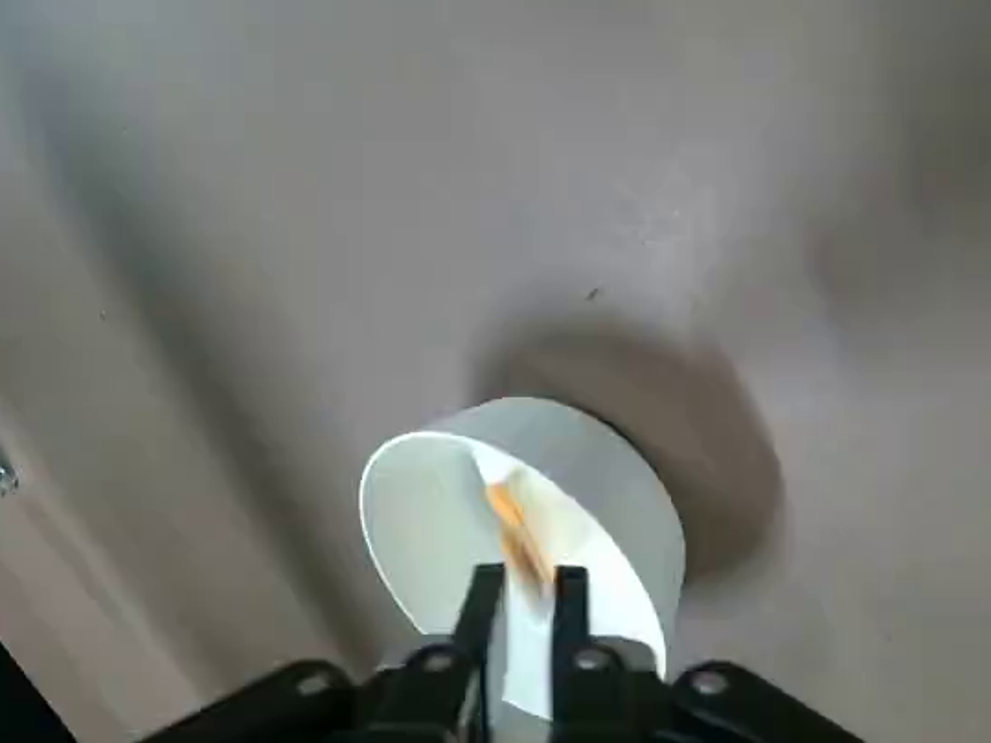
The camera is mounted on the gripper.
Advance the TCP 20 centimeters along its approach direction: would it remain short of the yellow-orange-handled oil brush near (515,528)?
No
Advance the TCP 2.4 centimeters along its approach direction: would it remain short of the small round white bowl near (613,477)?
Yes
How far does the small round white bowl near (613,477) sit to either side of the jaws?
2.1 centimeters to the right
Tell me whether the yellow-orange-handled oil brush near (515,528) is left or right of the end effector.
Left
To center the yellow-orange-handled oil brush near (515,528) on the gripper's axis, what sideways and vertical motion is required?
1.2 centimeters to the left and 2.1 centimeters down
